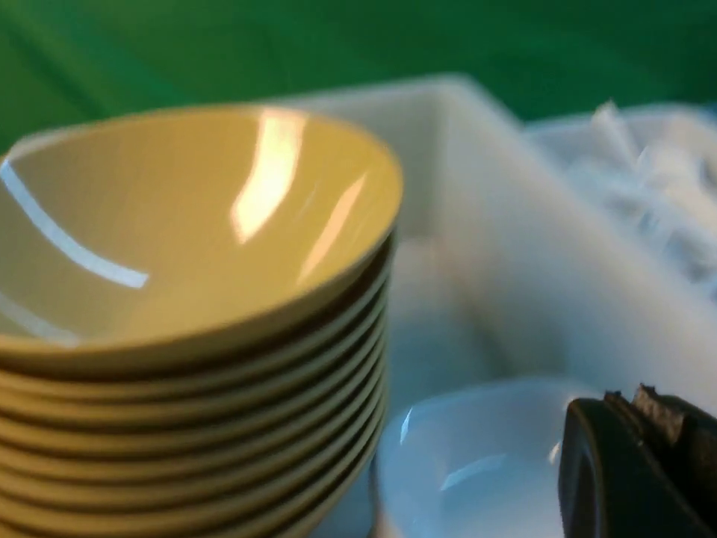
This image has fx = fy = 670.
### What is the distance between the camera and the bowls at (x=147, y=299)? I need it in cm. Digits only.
38.6

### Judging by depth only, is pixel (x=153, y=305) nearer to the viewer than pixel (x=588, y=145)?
Yes

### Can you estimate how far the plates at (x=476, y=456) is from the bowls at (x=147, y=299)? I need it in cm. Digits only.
20.2

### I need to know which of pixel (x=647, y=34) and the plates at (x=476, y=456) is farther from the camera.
pixel (x=647, y=34)

